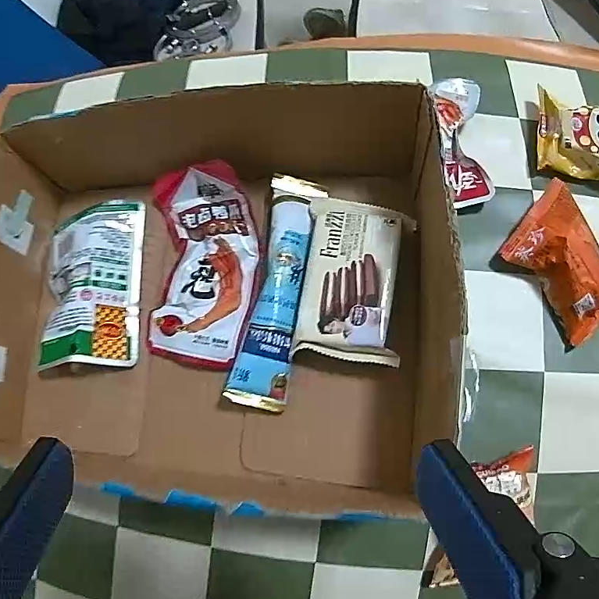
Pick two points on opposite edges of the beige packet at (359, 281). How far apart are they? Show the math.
Real size ~ 5.9 cm
Endpoints: (306, 275), (394, 286)
Size in pixels = sqrt((394 - 306)**2 + (286 - 275)**2) = 89 px
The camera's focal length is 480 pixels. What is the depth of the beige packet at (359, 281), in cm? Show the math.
Depth = focal length * real size / size in pixels = 480 * 5.9 / 89 = 31.8 cm
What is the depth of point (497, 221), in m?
0.334
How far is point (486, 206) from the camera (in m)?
0.338
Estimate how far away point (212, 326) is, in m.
0.347
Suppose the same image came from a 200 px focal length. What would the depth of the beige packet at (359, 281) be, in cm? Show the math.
Depth = focal length * real size / size in pixels = 200 * 5.9 / 89 = 13.3 cm
